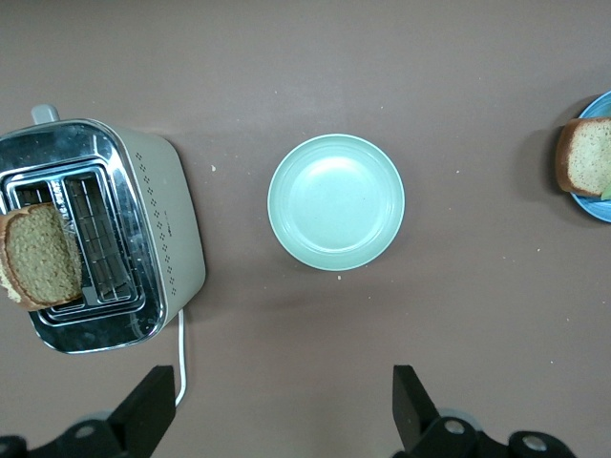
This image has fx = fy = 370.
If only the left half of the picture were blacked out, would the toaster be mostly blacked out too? yes
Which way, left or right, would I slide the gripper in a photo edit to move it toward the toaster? left
